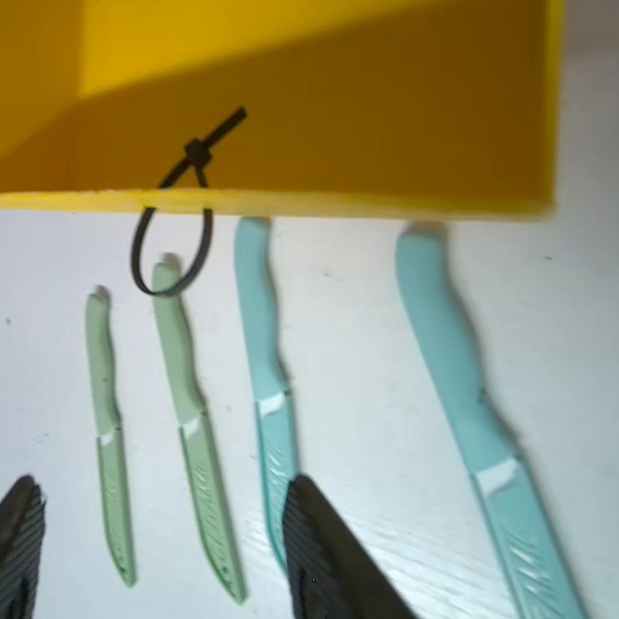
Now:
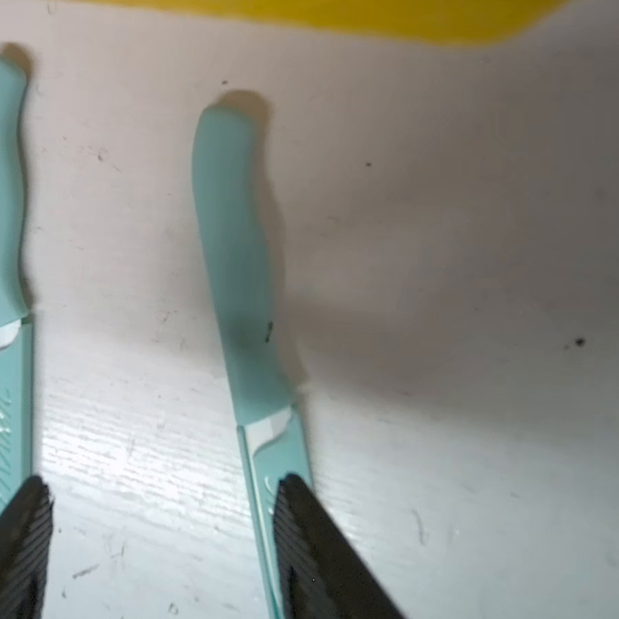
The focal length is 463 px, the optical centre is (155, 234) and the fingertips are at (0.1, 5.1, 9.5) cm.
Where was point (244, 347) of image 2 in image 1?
[462, 408]
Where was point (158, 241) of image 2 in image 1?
[379, 330]
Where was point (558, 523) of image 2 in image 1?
out of view
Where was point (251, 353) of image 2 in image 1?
[469, 413]
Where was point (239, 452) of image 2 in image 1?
[475, 498]
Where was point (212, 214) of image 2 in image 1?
[418, 307]
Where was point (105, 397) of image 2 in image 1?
[354, 451]
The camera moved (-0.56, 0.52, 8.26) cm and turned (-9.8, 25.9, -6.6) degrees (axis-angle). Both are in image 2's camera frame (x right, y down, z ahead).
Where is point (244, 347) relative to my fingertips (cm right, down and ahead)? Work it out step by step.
In image 1: (462, 408)
Lens distortion: small
Without the rotation = (462, 408) rotated by (9.8, -25.9, 6.6) degrees = (197, 319)
Parallax in x = 197 − 244 = -47 px
Pixels from centre = 197 − 155 = 42 px
Depth = (focal length × move right − pixels from centre × move ahead) ÷ parallax = (463 × (-0.56) − 42 × 8.26) ÷ (-47) = (-259.28 − 346.92) ÷ (-47) = -606.2 ÷ (-47) = 12.9 cm
Right of the camera ≈ 2.5 cm
Down from the camera ≈ 2.9 cm
Offset = (right, down, depth) − fingertips = (2.5, 2.9, 12.9) − (0.1, 5.1, 9.5) = (2.4, -2.2, 3.4) cm
If I closed now, would that point be between the fingertips? no
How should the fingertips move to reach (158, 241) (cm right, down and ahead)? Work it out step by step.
In image 1: (379, 330)
Lens distortion: small, but non-square pixels can throw off triangulation
Depth by eye ≈ 14.9 cm
Right of the camera = (x − centre x) × depth ÷ focal length = (158 − 155) × 14.9 ÷ 463 = 0.1 cm
Down from the camera = (y − centre y) × depth ÷ focal length = (241 − 234) × 14.9 ÷ 463 = 0.2 cm
Offset = (right, down, depth) − fingertips = (0.1, 0.2, 14.9) − (0.1, 5.1, 9.5) = (0.0, -4.9, 5.4) cm
If I closed now, would that point be between the fingertips? no
